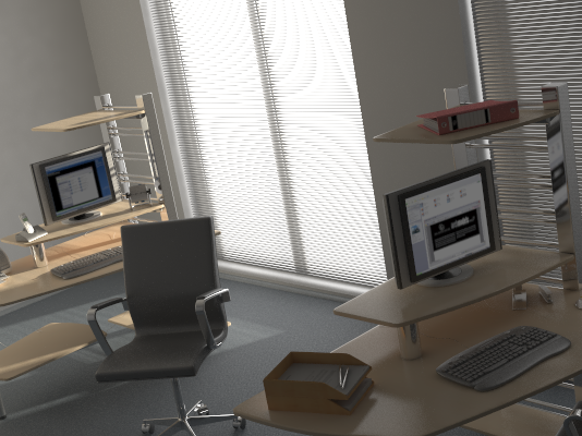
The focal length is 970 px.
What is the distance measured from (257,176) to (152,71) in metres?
1.19

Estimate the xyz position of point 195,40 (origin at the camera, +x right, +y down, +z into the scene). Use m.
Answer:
(-0.66, -1.23, 6.67)

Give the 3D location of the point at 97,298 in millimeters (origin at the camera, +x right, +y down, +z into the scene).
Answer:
(-1445, 598, 7224)

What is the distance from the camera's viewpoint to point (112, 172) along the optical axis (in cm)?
589

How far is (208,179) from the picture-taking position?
709 centimetres

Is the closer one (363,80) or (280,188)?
(363,80)

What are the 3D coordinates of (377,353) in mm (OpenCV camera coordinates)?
(324, 508, 3636)

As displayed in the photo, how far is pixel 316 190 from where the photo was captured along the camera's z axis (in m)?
6.24

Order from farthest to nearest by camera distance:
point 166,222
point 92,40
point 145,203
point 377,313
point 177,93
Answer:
1. point 92,40
2. point 177,93
3. point 145,203
4. point 166,222
5. point 377,313

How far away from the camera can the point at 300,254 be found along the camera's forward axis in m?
6.57

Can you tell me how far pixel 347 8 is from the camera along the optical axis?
547 centimetres

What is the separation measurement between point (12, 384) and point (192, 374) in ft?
6.66

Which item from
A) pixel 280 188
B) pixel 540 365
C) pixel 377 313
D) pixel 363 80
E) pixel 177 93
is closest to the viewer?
pixel 540 365

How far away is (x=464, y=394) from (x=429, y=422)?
204mm

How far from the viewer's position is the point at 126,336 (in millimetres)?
6351

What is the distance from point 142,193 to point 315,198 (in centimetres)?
114

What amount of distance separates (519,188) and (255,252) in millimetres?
2387

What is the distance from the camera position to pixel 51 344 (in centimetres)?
563

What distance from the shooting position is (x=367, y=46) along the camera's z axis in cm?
545

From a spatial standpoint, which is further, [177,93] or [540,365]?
[177,93]

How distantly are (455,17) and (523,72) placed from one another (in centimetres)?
45

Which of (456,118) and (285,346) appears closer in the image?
(456,118)

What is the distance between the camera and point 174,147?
7.21 m
